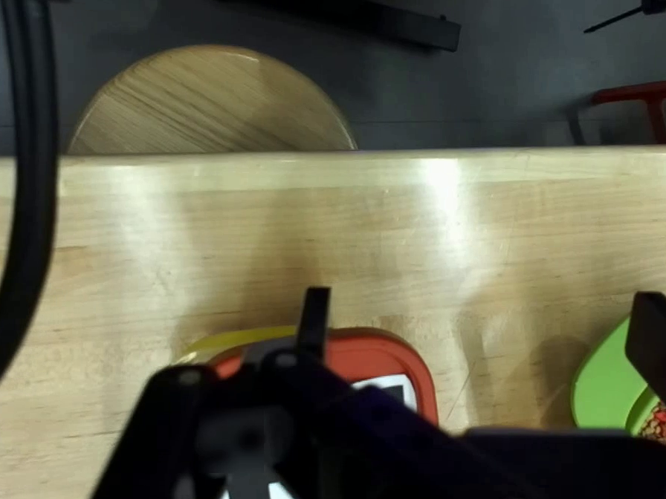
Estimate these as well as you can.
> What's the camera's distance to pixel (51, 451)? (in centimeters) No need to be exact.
31 centimeters.
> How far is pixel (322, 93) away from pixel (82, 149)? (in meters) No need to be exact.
0.26 meters.
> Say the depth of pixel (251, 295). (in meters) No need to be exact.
0.32 meters.
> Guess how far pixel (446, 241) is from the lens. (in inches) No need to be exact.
13 inches.
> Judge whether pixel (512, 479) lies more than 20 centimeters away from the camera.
No.
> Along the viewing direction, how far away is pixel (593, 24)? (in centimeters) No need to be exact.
141 centimeters.
